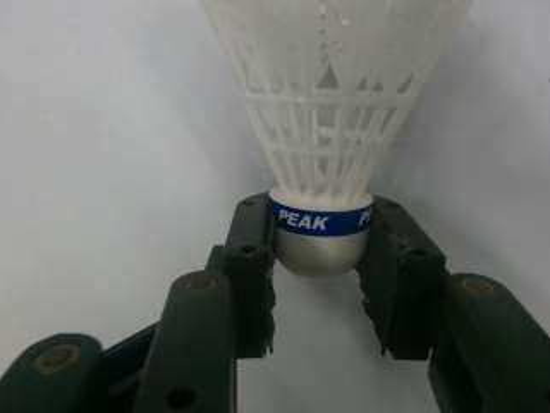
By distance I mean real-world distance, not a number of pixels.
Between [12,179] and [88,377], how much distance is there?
0.100 metres

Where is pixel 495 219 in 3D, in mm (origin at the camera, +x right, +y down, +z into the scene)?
(72, 4, 121)

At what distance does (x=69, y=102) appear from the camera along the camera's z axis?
0.393 feet

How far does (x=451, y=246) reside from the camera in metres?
0.122

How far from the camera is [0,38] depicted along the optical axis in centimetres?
11.8

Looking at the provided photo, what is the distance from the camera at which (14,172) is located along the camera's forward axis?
12.2 centimetres

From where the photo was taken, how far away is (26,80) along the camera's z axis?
0.119 m

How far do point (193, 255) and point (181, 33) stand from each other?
0.071 meters

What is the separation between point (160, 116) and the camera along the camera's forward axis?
12.0cm

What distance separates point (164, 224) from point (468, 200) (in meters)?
0.099

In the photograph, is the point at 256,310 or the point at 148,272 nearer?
the point at 256,310

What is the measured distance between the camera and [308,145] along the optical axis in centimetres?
6.5

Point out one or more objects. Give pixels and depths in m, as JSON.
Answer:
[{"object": "white plastic shuttlecock", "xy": [325, 112], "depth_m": 0.063}]

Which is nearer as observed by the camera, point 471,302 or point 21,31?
point 471,302

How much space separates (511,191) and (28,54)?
16.1cm

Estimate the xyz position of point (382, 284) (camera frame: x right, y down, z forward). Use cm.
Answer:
(2.2, 1.6, 7.6)

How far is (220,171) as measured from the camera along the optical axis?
12.1cm

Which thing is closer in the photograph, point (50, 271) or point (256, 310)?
point (256, 310)
